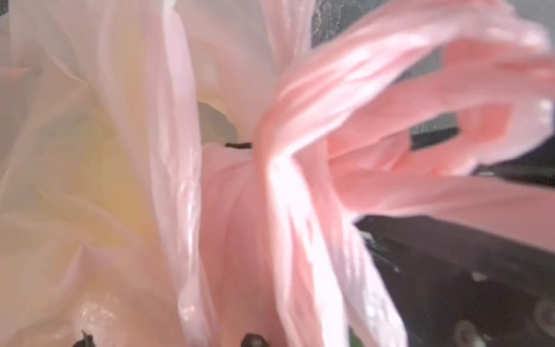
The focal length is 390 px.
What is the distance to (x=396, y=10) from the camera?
0.249ft

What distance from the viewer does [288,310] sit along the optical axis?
7.9 cm

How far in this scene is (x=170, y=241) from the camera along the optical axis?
86mm

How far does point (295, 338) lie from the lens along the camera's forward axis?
8.0 centimetres

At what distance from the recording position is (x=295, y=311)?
78 millimetres

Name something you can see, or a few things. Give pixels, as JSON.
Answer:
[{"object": "bunched crossing", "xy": [276, 154]}]
